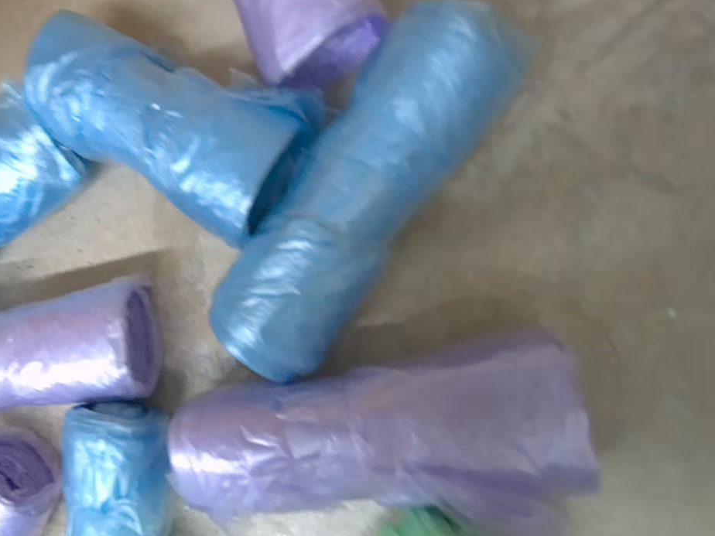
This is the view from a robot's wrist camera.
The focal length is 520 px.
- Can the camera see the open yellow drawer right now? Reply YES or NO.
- NO
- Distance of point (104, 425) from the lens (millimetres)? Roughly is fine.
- 151 millimetres
